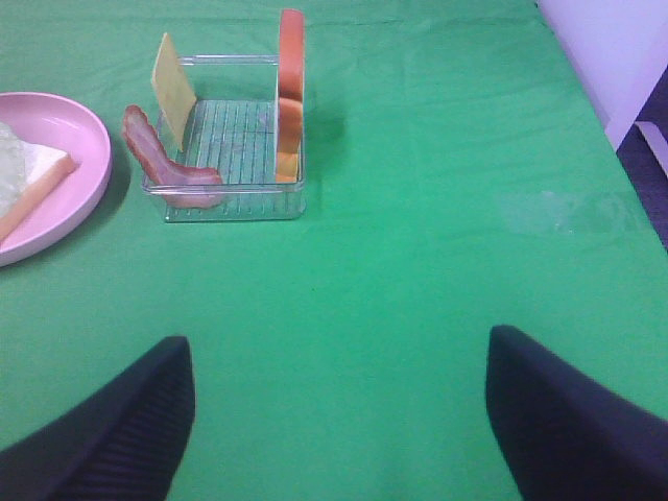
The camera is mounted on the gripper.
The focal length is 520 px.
**Need the closer of the surface at (575,450) and the plate at (82,180) to the camera.**
the surface at (575,450)

**Would you say the surface at (476,149) is behind the surface at (51,361), depth-wise, from the camera's view?**
yes

**Please compute the straight-line distance between the surface at (575,450) and the plate at (82,180). Use centimeters. Roughly is fine.**
Around 48 cm.

**Looking at this photo, is the surface at (521,412) farther from the camera than the surface at (557,67)?**
no

**please estimate depth for the surface at (516,365)
Use centimeters. Roughly is fine.**
Estimated at 10 cm.

